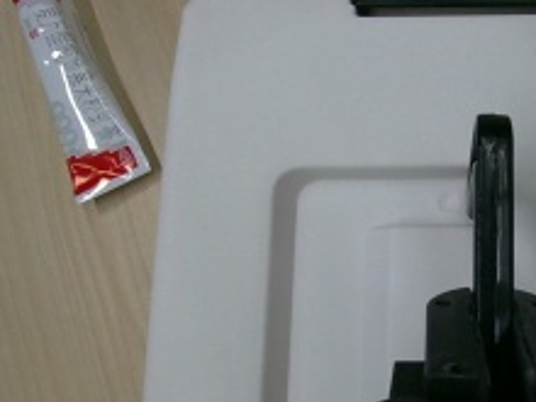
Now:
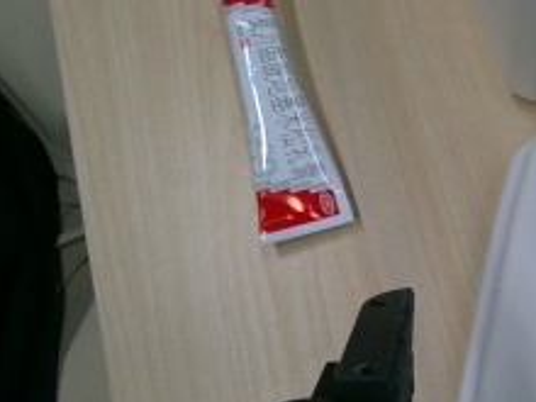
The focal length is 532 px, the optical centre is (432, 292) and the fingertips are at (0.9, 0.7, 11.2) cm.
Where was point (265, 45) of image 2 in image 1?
[50, 32]
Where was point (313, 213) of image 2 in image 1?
[116, 169]
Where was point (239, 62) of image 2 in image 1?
[33, 51]
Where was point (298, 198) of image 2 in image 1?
[101, 159]
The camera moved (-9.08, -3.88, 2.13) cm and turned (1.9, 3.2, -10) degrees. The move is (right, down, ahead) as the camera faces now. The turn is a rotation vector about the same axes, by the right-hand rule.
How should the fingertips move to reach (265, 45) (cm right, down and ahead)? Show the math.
Same point in image 1: (50, 32)
Lens distortion: small
Without the rotation = (50, 32) rotated by (-1.9, -3.2, 10) degrees = (62, -22)
Parallax in x = 62 - 265 = -203 px
Pixels from centre = 62 - 432 = -370 px
Depth = (focal length · move right - pixels from centre · move ahead) / parallax = (532 · (-9.08) - (-370) · 2.13) / (-203) = (-4830.56 - (-788.1)) / (-203) = -4042.46 / (-203) = 19.9 cm
Right of the camera = (x - centre x) · depth / focal length = (265 - 432) · 19.9 / 532 = -6.2 cm
Down from the camera = (y - centre y) · depth / focal length = (45 - 292) · 19.9 / 532 = -9.2 cm
From the fingertips = (right, down, depth) - fingertips = (-6.2, -9.2, 19.9) - (0.9, 0.7, 11.2) = (-7.1, -9.9, 8.7) cm
Between the fingers? no
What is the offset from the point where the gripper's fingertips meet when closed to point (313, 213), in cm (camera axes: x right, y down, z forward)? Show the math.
Same point in image 1: (116, 169)
Lens distortion: small
Without the rotation = (116, 169) rotated by (-1.9, -3.2, 10) degrees = (103, 127)
Parallax in x = 103 - 313 = -210 px
Pixels from centre = 103 - 432 = -329 px
Depth = (focal length · move right - pixels from centre · move ahead) / parallax = (532 · (-9.08) - (-329) · 2.13) / (-210) = (-4830.56 - (-700.77)) / (-210) = -4129.79 / (-210) = 19.7 cm
Right of the camera = (x - centre x) · depth / focal length = (313 - 432) · 19.7 / 532 = -4.4 cm
Down from the camera = (y - centre y) · depth / focal length = (213 - 292) · 19.7 / 532 = -2.9 cm
From the fingertips = (right, down, depth) - fingertips = (-4.4, -2.9, 19.7) - (0.9, 0.7, 11.2) = (-5.3, -3.6, 8.5) cm
Between the fingers? no
